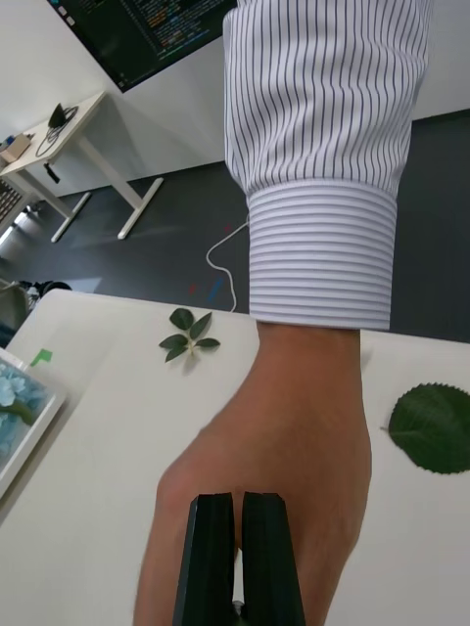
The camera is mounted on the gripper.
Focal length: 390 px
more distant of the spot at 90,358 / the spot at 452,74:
the spot at 452,74
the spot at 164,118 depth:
243.4 centimetres
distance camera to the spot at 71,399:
76.6 centimetres
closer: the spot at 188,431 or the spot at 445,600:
the spot at 445,600
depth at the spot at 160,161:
285.2 centimetres
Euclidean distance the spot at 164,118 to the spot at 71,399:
219.2 centimetres
